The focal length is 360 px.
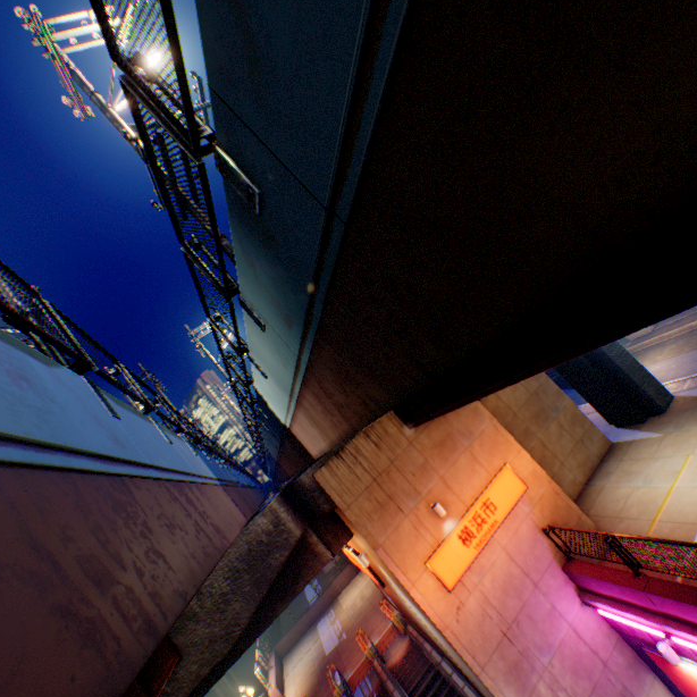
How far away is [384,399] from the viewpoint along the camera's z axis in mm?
3587

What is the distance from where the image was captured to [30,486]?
1788 millimetres

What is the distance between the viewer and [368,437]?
41.0 feet

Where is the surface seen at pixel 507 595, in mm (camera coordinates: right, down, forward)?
(5109, 7908, 11555)

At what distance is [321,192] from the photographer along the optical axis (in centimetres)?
225

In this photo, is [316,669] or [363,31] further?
[316,669]

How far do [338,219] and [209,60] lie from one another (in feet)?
4.26

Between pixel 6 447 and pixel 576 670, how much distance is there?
15.9m

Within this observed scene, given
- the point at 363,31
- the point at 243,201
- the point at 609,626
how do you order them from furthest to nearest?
the point at 609,626, the point at 243,201, the point at 363,31

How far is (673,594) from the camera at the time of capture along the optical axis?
8792mm

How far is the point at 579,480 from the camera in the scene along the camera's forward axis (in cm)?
1666

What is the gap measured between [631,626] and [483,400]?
892cm

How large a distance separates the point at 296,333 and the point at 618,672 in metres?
15.6

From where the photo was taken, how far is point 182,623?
1004cm

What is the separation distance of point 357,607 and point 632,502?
18.0 metres

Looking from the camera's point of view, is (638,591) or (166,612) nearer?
(166,612)

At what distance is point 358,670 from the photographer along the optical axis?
58.2ft

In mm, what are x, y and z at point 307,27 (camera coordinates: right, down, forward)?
(-182, -1414, 1606)

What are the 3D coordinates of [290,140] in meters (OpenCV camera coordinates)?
(-0.35, -1.25, 2.18)

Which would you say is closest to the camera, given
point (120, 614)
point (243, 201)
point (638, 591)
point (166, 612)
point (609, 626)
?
point (120, 614)

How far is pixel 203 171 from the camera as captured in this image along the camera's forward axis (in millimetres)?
3168

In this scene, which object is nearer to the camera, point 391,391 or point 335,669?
point 391,391

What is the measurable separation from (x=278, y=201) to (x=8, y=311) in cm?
233
